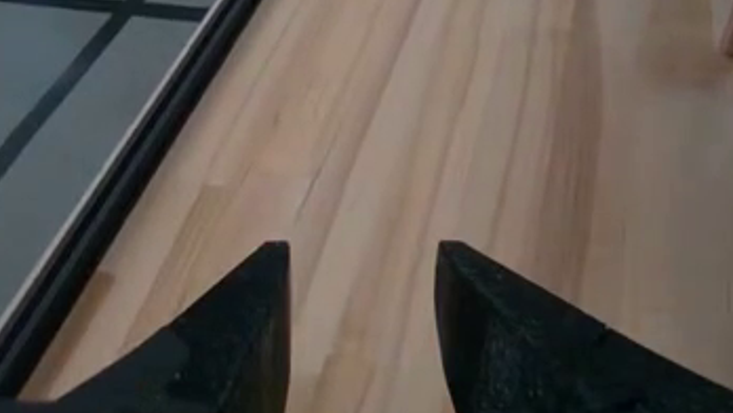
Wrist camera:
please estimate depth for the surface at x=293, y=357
Roughly 0.365 m.
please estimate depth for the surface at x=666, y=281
Roughly 0.374 m.
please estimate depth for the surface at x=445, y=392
Roughly 0.348 m.
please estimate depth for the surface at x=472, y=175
Roughly 0.430 m.
